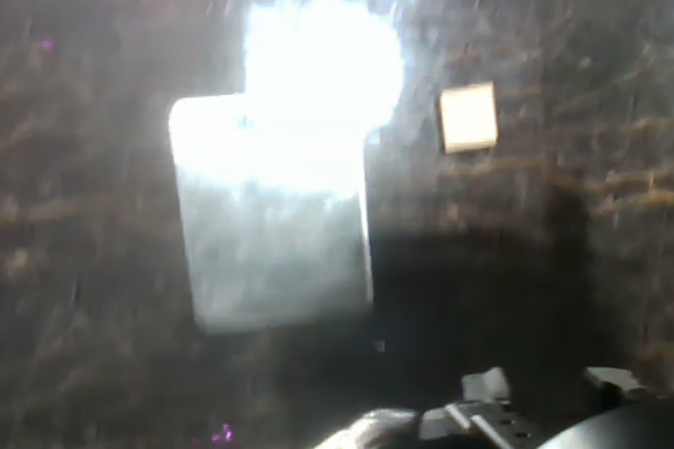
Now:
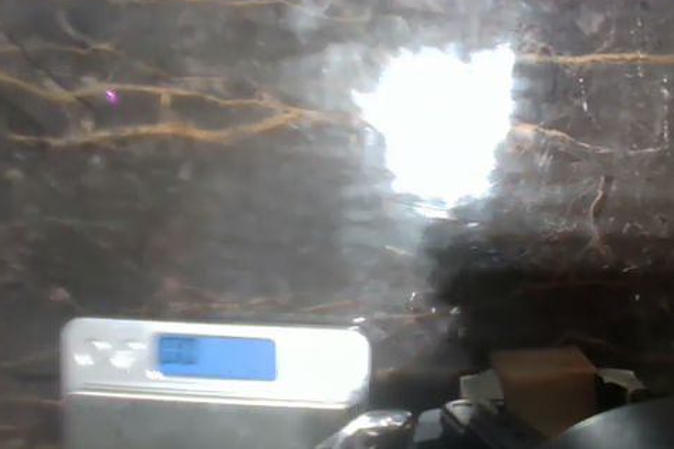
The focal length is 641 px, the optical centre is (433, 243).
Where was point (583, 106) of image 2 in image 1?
out of view
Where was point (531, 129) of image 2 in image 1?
out of view
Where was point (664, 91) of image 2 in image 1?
out of view
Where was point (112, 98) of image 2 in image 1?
out of view
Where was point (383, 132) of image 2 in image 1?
out of view
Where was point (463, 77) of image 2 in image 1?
out of view
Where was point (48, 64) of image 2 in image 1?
out of view
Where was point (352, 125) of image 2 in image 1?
out of view
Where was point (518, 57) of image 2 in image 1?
out of view
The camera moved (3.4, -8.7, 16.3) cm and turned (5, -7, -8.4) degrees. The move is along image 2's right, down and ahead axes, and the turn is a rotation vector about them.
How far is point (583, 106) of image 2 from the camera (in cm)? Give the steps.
In image 1: out of view, so can't triangulate
Depth ≈ 22.5 cm
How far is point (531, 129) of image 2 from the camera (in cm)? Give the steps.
In image 1: out of view, so can't triangulate
Depth ≈ 22.6 cm
